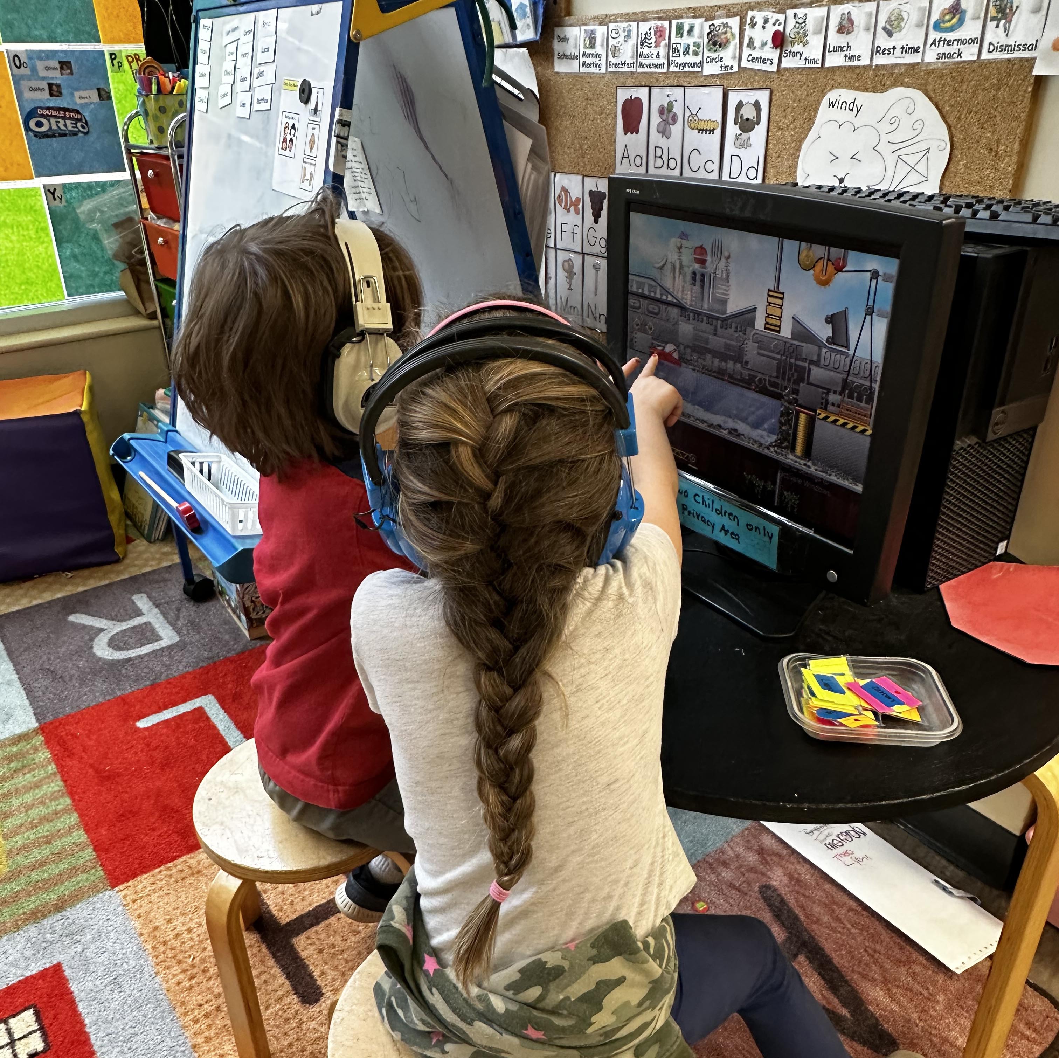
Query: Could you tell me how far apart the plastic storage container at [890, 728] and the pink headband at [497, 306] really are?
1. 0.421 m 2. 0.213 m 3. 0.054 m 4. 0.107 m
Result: 1
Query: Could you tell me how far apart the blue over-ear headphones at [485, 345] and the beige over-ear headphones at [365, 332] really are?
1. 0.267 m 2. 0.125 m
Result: 1
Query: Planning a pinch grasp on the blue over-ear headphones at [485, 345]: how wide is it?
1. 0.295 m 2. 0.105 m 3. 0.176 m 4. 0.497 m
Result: 3
